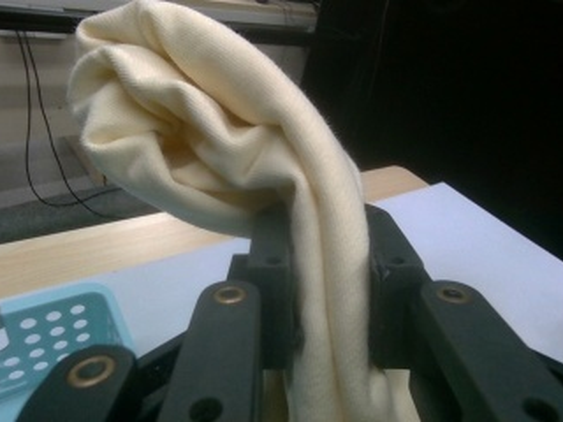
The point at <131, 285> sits 38cm from the camera.
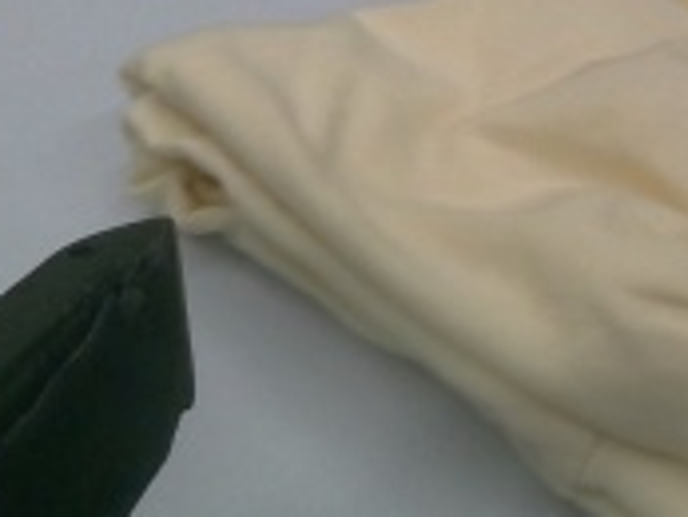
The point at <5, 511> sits 7cm from the camera.
